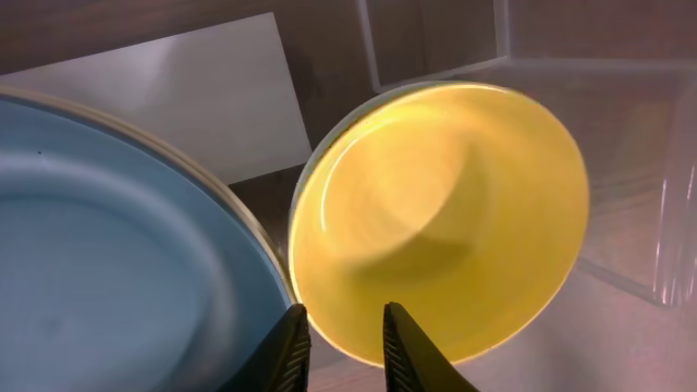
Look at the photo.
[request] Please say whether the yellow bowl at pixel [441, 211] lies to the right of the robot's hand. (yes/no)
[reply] Yes
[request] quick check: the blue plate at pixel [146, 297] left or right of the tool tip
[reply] Pretty sure it's left.
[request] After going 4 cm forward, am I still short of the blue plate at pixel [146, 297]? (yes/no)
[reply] Yes
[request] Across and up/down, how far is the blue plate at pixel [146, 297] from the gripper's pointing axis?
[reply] Move 9.5 cm left and 4.4 cm down.
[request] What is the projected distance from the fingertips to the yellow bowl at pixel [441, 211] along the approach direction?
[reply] Around 8.9 cm forward.
